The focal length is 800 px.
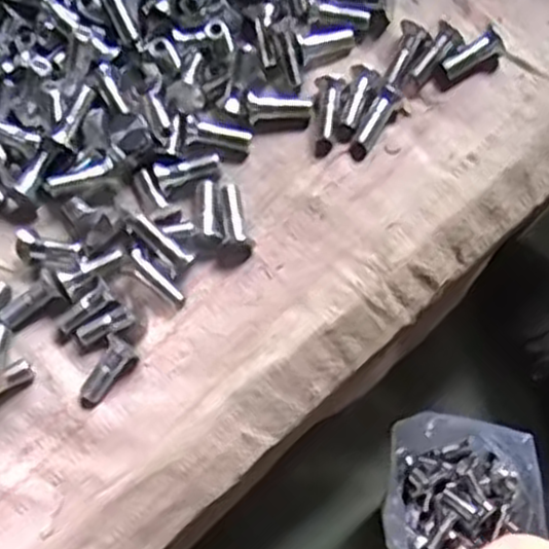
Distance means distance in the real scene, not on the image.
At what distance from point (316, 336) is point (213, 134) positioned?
12.6 centimetres

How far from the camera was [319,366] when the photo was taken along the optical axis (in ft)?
1.424

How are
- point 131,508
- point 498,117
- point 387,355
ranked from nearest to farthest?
1. point 131,508
2. point 498,117
3. point 387,355

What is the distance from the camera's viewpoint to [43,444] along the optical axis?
431 mm

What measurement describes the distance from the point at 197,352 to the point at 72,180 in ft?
0.377

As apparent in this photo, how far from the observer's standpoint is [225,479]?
0.422m

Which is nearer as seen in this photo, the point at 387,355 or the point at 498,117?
the point at 498,117

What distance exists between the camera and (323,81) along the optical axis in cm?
46.3

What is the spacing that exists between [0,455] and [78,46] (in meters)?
0.222

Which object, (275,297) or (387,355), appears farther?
(387,355)

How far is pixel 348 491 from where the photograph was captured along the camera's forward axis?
709 mm

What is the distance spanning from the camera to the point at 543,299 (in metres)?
0.669

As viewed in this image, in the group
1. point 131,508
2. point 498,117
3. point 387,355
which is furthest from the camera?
point 387,355

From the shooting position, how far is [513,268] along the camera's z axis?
0.680 m

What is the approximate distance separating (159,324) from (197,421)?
0.059m

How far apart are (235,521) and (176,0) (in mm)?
423

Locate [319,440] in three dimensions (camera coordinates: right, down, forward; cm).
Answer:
(4.0, 14.9, 70.8)

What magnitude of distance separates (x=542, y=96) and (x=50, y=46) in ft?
0.898

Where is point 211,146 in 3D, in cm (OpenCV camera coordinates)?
(-3.4, -6.9, 46.1)

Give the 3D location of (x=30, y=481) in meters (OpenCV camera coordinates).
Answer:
(-0.126, 0.108, 0.425)

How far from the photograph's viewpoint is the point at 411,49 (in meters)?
0.462

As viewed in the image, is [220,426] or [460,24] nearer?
[220,426]

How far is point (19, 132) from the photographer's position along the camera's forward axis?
1.549 feet
